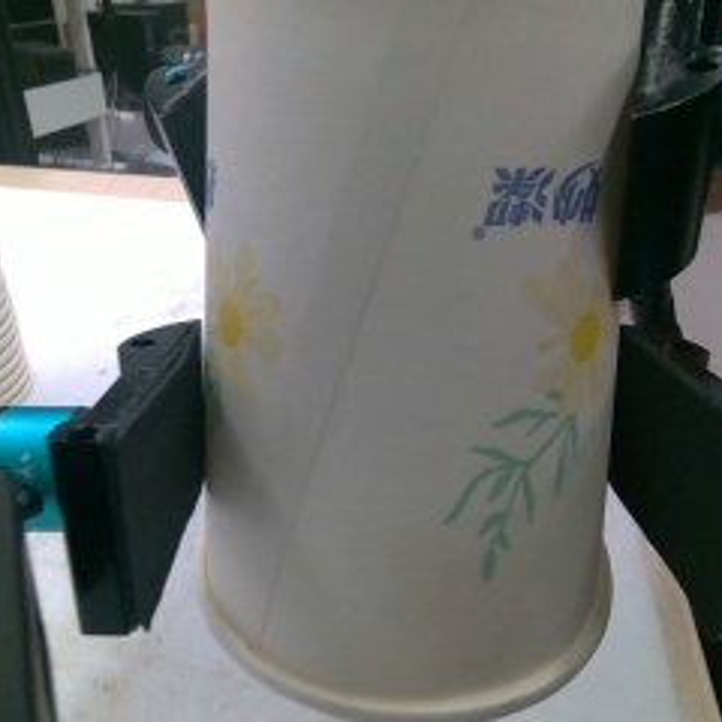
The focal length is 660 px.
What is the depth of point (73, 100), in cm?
237.8
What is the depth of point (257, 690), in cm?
17.0
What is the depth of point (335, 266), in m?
0.069
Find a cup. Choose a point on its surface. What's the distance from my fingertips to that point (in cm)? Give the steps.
Where the fingertips would meet: pixel (401, 403), depth: about 11.4 cm
Cup: pixel (410, 317), depth: about 6.9 cm
Ahead = object depth - fingertip depth = 6.9 - 11.4 = -4.5 cm
Right of the fingertips: about -0.3 cm
Down from the fingertips: about -1.2 cm
Straight-line distance = sqrt(ahead^2 + right^2 + down^2) = sqrt((-4.5)^2 + (-0.3)^2 + (-1.2)^2) = 4.7 cm
